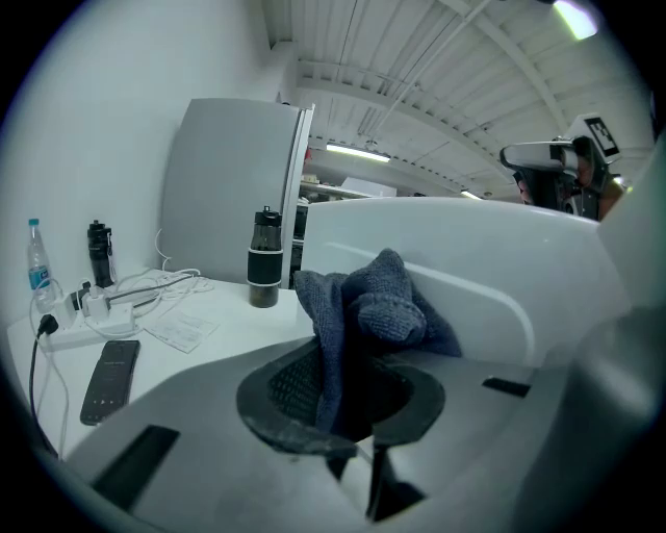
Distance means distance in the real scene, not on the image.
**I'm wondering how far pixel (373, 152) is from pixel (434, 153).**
1.323m

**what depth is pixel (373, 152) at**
2.387m

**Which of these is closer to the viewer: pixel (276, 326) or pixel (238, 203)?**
pixel (276, 326)

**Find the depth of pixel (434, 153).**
2.426m

